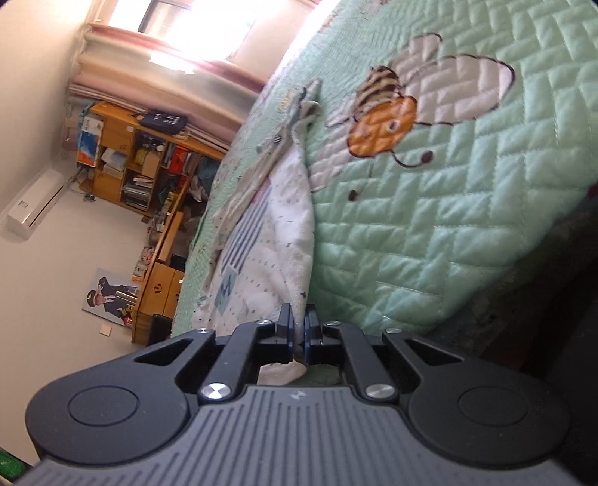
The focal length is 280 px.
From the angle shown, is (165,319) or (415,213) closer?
(415,213)

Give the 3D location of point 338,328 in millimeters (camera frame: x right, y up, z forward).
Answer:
(14, -30, 95)

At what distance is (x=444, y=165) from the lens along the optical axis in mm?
127

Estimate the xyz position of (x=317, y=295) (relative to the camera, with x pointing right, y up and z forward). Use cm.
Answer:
(1.3, -3.7, 19.4)

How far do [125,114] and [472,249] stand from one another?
9.274 ft

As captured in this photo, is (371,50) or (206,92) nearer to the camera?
(371,50)

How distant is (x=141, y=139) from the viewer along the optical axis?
223.8 cm

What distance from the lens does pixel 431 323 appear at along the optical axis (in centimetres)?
11.5

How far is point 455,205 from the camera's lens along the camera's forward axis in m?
0.12

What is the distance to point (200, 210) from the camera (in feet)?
8.48

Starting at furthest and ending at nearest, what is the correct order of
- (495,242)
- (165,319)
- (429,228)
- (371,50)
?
(165,319) → (371,50) → (429,228) → (495,242)

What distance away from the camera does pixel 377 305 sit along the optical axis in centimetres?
14.4

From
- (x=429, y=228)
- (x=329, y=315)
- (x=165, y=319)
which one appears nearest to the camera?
(x=429, y=228)

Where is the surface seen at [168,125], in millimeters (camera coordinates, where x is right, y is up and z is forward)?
(-1173, 1049, 2131)

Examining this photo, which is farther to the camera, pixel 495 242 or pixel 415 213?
pixel 415 213

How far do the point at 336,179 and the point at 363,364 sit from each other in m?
0.17

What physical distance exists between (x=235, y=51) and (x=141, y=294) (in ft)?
7.06

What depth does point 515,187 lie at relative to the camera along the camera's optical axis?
8.5cm

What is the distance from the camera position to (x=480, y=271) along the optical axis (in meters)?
0.10

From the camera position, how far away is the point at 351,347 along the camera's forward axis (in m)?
0.08

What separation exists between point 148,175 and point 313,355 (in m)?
2.79

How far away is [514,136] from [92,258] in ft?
8.82

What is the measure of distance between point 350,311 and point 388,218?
0.06 metres
